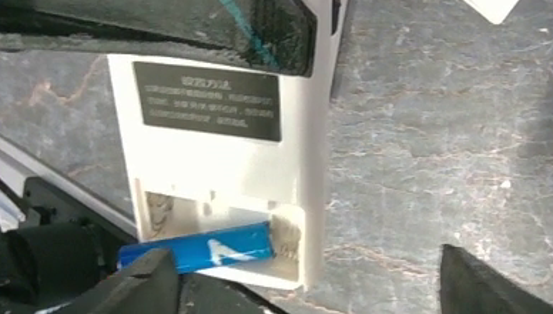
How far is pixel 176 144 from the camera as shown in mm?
158

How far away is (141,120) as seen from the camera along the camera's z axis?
158 millimetres

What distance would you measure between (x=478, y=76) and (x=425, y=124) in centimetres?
3.7

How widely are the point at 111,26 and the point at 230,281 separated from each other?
295 mm

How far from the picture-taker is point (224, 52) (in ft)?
0.432

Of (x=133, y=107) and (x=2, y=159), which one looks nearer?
(x=133, y=107)

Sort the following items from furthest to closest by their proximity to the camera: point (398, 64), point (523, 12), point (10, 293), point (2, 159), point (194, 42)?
point (2, 159) > point (10, 293) > point (398, 64) > point (523, 12) > point (194, 42)

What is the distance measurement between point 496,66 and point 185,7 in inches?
8.12

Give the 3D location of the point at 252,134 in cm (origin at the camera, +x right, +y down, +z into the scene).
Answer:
(-0.5, -0.5, 14.9)

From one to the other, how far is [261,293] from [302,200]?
248 mm

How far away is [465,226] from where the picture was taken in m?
0.305

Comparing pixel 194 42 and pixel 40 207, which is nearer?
pixel 194 42

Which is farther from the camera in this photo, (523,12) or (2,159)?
(2,159)

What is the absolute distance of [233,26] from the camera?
12.9 cm

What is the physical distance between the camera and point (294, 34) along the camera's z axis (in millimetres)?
126

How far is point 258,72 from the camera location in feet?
0.460

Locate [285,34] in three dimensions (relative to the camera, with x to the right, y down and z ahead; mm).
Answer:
(2, -25, 127)

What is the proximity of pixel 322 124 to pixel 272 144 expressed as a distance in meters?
0.013

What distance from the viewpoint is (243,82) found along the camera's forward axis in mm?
143

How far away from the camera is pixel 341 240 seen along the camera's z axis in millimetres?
352

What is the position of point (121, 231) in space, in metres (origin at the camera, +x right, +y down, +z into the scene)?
(-0.117, 0.057, 0.474)

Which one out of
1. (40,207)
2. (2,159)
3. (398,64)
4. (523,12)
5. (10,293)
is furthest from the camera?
(2,159)

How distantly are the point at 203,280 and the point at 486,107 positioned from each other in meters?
0.226
